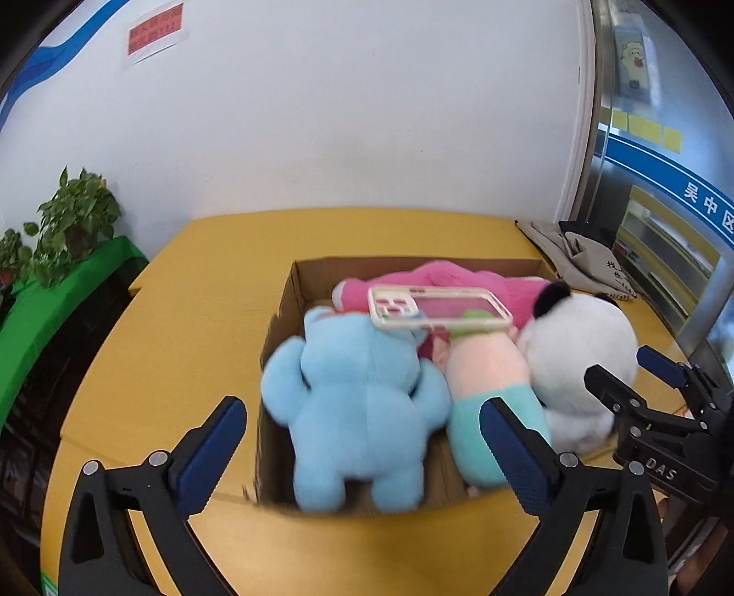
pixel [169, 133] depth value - 583 millimetres
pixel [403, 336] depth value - 266 millimetres
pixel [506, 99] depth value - 572 millimetres
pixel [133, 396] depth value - 309 millimetres
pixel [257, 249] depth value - 618 millimetres
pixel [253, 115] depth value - 603 millimetres
